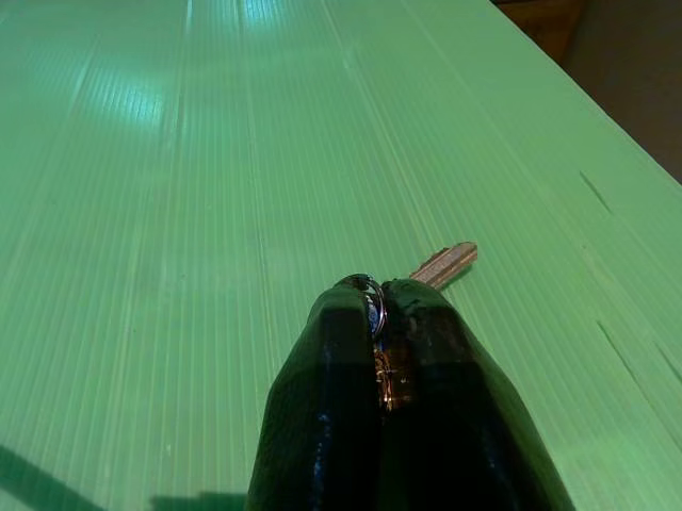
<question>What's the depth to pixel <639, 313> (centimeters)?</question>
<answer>11.0 centimeters</answer>
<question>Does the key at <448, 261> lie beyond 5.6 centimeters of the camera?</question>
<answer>yep</answer>
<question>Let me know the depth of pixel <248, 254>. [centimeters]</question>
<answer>12.8 centimeters</answer>
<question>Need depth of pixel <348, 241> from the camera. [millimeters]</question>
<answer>130 millimeters</answer>
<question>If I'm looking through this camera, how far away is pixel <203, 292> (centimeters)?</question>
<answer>12.2 centimeters</answer>
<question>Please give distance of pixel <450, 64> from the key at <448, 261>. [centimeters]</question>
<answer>10.8 centimeters</answer>
